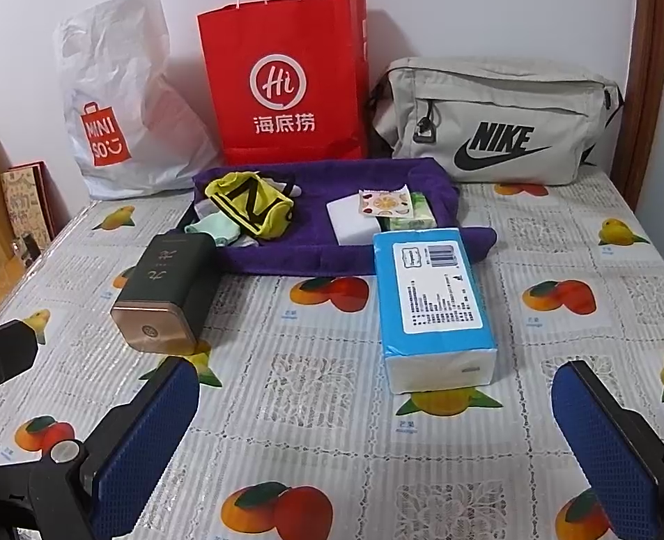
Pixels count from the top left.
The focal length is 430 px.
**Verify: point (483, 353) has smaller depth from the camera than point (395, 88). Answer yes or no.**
yes

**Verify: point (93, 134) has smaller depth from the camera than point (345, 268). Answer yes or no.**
no

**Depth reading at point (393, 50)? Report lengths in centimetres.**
around 63.1 centimetres

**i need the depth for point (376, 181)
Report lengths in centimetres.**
around 60.4 centimetres

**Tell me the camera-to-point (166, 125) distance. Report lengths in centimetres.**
around 58.4 centimetres

